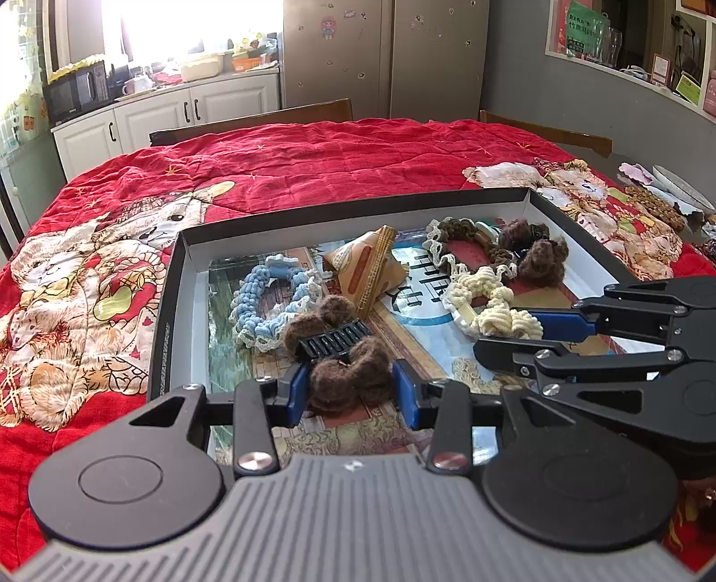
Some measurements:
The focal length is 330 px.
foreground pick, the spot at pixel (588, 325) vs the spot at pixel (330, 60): spot at pixel (588, 325)
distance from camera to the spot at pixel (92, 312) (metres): 0.21
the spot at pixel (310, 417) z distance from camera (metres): 0.15
